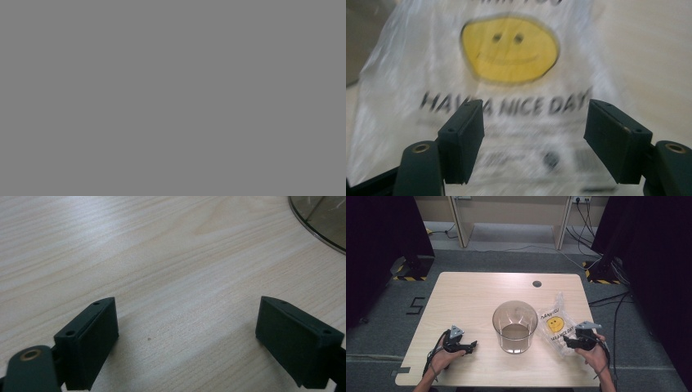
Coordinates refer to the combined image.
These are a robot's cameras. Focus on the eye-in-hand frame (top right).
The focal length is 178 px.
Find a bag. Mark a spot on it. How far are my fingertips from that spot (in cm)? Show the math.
Where the fingertips would meet: at (532, 108), depth ~ 11.2 cm
Bag: at (509, 81), depth ~ 16.1 cm
Ahead = object depth - fingertip depth = 16.1 - 11.2 = 4.9 cm
Right of the fingertips ~ -1.7 cm
Down from the fingertips ~ -2.1 cm
Straight-line distance = sqrt(ahead**2 + right**2 + down**2) = sqrt(4.9**2 + (-1.7)**2 + (-2.1)**2) = 5.6 cm
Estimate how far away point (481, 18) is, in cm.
19.3
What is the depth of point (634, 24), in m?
0.197
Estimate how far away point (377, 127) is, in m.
0.140
